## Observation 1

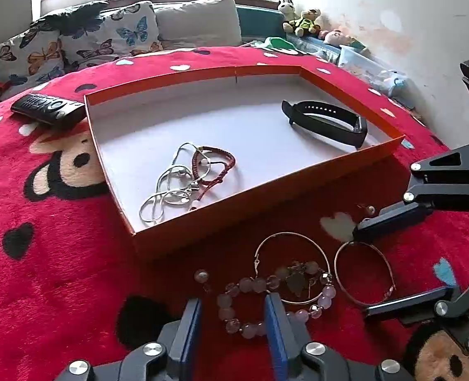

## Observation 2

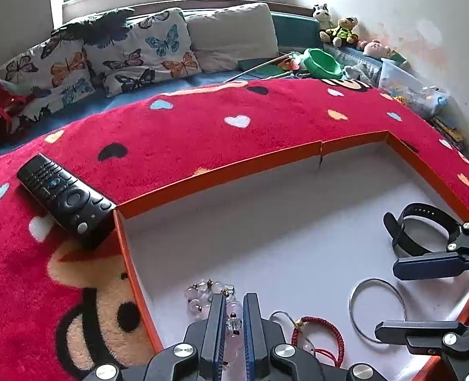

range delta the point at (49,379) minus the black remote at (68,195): -3.3 inches
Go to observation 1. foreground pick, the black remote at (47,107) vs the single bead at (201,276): the single bead
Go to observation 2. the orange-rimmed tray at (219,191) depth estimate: 7.6 inches
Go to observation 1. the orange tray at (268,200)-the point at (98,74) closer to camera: the orange tray at (268,200)
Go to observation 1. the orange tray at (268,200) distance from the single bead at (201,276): 2.5 inches
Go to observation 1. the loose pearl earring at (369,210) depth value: 7.3 inches
